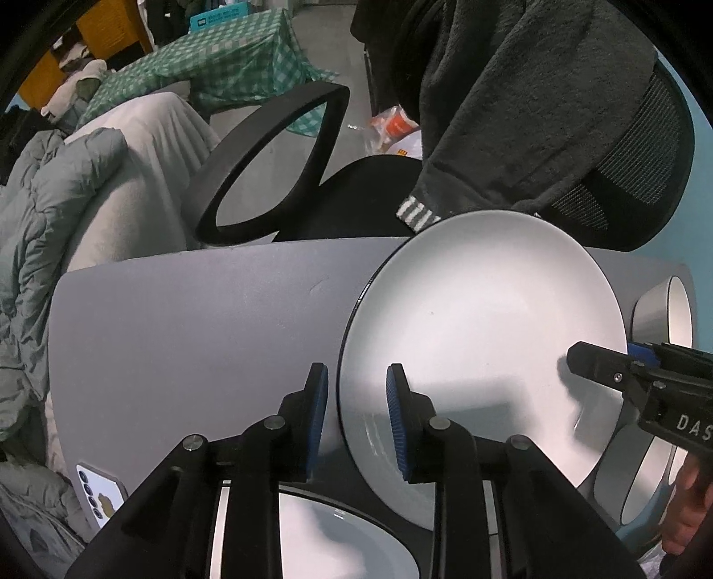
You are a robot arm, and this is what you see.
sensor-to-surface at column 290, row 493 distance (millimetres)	107
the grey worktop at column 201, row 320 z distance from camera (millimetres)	152
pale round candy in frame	no
